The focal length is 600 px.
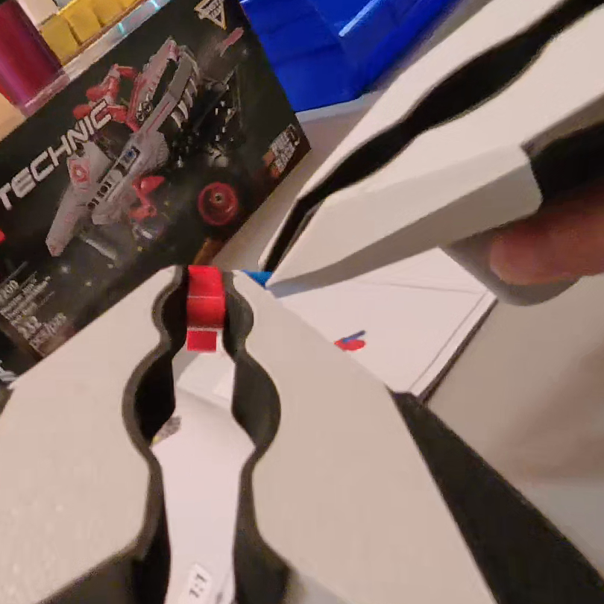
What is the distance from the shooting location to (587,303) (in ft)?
0.793

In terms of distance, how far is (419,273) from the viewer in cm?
29.4

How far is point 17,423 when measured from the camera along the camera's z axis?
0.083m

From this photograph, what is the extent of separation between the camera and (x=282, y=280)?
0.504ft

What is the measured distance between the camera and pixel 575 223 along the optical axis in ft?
0.464

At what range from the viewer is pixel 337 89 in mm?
501

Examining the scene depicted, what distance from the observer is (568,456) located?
197 mm

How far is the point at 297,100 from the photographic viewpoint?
53.2 centimetres
